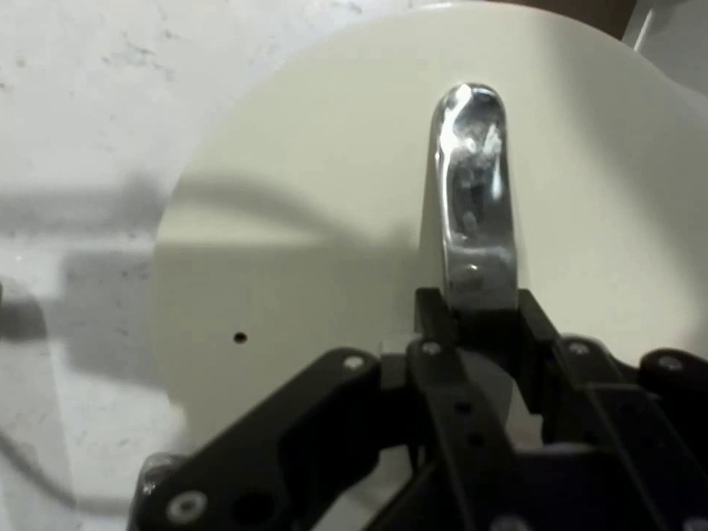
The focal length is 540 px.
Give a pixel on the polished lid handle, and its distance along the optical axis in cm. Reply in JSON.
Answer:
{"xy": [476, 184], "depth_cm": 15.1}

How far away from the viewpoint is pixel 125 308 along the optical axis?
0.20m

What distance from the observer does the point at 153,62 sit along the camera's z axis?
17.9 centimetres

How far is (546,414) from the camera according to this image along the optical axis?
0.13 m

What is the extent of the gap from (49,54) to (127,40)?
0.080 feet

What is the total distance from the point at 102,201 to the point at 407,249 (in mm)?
106

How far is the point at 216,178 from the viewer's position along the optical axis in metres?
0.16

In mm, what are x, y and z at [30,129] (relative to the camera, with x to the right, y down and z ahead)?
(-105, -44, 181)

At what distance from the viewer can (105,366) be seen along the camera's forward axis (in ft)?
0.67

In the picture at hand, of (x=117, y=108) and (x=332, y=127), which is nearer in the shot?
(x=332, y=127)

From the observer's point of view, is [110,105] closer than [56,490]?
Yes

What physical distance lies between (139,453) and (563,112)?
7.69 inches

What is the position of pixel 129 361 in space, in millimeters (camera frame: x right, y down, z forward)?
(-83, 35, 204)

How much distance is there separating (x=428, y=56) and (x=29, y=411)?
18.9cm

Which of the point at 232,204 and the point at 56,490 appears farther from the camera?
the point at 56,490

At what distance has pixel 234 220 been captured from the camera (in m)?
0.16

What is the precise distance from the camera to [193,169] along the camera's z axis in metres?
0.16

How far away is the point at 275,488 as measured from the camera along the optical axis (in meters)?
0.09
